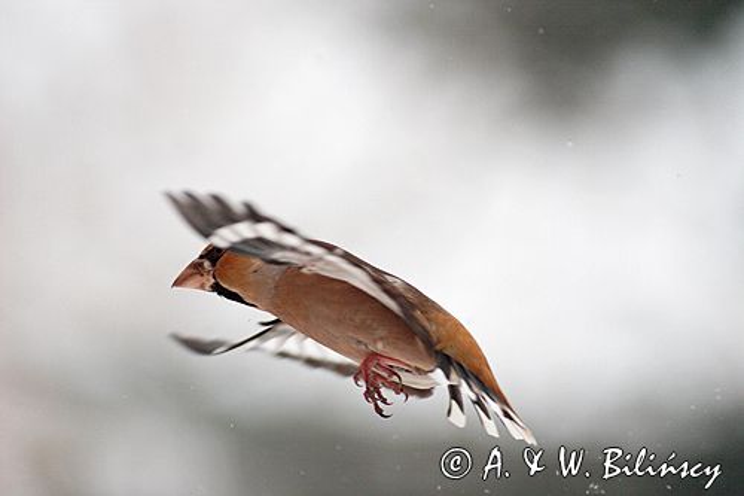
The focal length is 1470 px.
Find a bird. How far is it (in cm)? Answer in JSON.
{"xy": [338, 313], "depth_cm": 62.9}
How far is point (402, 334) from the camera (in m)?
0.626
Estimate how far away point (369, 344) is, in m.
0.632
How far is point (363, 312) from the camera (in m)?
0.631
